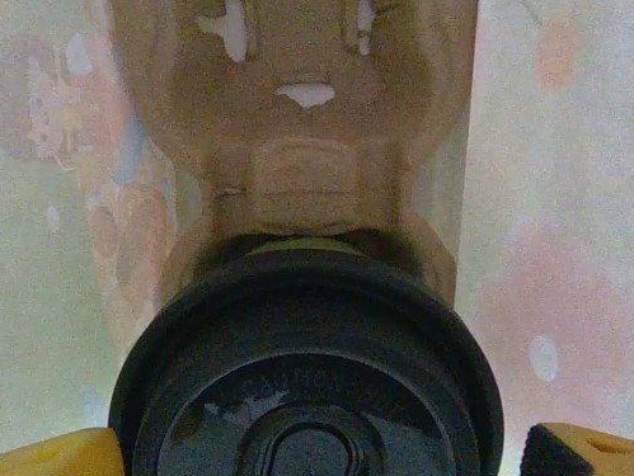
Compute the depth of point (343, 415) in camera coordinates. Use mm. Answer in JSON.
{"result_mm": 85}

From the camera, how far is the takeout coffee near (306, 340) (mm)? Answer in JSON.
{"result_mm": 84}

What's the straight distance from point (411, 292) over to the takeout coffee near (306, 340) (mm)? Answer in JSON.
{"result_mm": 25}

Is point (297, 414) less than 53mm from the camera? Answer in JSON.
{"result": false}

